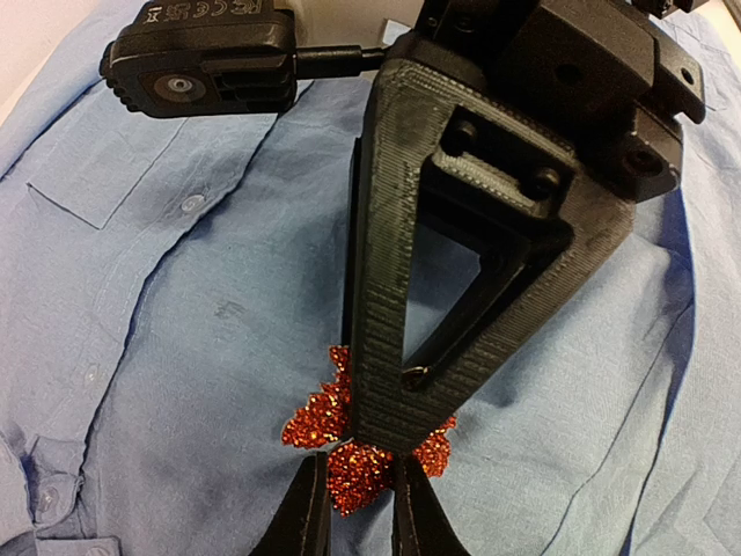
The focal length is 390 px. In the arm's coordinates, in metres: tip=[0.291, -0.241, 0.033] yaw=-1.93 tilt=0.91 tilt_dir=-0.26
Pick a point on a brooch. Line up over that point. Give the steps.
Brooch: pixel (359, 469)
Where the gripper would land: (365, 471)
Offset right in the picture: about 0.002 m
Offset up in the picture: about 0.002 m
Picture right, in the arm's axes = (cos(yaw), sin(yaw)) = (cos(-1.93), sin(-1.93)) = (-0.352, -0.936)
Picture up, in the arm's axes = (-sin(yaw), cos(yaw)) = (0.936, -0.352)
Move = offset right * picture right + offset up * picture up = 0.002 * (-0.352, -0.936) + 0.002 * (0.936, -0.352) = (0.001, -0.003) m
Target = tip + move = (0.291, -0.241) + (0.001, -0.003) = (0.292, -0.244) m
Distance to move = sqrt(0.001^2 + (-0.003)^2) = 0.003 m
Lined up before the move (within 0.02 m)? 0.003 < 0.02, so yes
